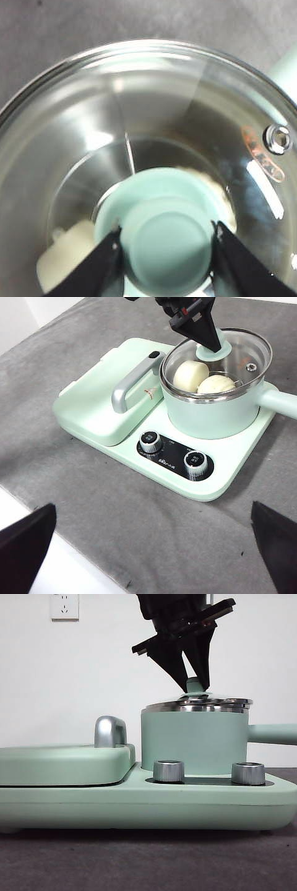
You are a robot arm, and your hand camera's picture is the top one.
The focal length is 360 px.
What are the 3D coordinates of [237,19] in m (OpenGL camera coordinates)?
(0.078, 0.113, -0.316)

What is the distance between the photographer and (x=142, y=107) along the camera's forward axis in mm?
172

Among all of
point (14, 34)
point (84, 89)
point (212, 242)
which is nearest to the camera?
point (212, 242)

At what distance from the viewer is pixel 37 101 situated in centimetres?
15.9

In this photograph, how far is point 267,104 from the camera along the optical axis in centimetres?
16.4

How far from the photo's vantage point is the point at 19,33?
303mm

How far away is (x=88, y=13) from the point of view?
30.8cm

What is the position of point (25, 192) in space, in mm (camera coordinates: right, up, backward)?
(-56, -20, -170)

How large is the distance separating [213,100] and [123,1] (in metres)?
0.184

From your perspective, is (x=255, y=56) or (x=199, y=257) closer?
(x=199, y=257)

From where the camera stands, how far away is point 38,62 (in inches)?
11.87

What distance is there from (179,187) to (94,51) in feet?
0.253

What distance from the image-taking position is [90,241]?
0.185 metres

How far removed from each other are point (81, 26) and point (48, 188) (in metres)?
0.177

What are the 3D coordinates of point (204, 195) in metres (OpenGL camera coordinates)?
(0.018, -0.015, -0.117)

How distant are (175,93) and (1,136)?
0.256ft

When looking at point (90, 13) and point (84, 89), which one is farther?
point (90, 13)

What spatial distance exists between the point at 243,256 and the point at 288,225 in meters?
0.080

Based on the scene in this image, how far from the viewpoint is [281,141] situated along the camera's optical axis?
0.162 meters

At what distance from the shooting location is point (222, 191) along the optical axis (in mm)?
176

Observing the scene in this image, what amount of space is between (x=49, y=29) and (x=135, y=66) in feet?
0.565

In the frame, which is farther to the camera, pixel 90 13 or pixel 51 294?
pixel 90 13

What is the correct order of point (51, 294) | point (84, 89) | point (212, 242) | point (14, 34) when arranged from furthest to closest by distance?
point (14, 34)
point (84, 89)
point (212, 242)
point (51, 294)
